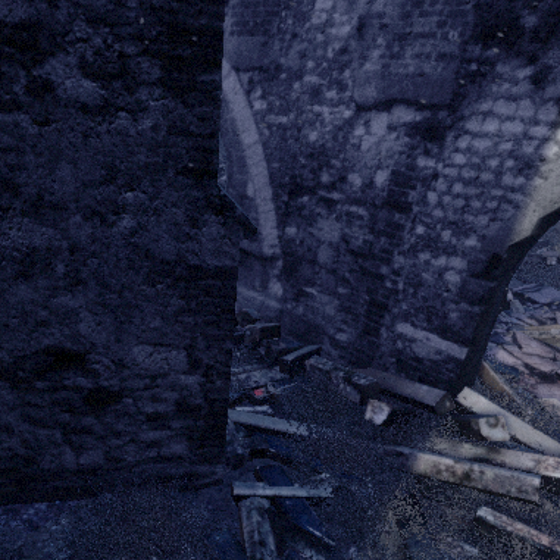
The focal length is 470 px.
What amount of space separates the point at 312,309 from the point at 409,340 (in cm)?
122

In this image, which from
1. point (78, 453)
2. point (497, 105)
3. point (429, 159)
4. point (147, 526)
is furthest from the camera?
point (429, 159)

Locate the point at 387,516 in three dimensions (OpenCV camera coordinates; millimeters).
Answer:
(801, 1777, 3357)

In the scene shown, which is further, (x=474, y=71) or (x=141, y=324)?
(x=474, y=71)

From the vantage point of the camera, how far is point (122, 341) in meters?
2.95

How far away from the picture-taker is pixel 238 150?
19.0 feet

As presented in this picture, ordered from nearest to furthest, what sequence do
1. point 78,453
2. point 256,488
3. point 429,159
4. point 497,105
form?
1. point 78,453
2. point 256,488
3. point 497,105
4. point 429,159

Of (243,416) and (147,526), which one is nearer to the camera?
(147,526)

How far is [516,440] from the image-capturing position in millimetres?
4384

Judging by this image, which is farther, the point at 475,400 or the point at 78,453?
the point at 475,400

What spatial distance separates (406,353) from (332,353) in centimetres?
87

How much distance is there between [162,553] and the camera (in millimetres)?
2774

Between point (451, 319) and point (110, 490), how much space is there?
3.34m

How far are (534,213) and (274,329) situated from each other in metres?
2.87

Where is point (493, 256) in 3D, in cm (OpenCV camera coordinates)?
(177, -16, 421)

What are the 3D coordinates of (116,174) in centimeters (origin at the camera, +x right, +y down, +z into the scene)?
(-90, -56, 264)

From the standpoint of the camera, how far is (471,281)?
4324mm

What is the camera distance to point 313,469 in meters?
3.84

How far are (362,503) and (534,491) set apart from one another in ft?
4.15

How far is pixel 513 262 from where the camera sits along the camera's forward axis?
4.42 m

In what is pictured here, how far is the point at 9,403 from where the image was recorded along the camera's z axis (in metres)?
2.88

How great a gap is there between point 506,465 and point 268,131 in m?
4.04

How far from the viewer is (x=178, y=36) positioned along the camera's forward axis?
8.30ft
